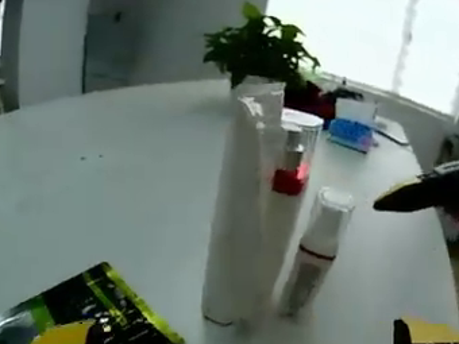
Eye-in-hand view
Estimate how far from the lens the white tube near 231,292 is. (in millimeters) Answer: Around 170mm.
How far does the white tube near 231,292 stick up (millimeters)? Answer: It's 182mm tall.
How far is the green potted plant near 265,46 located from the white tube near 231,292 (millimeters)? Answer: I get 867mm.
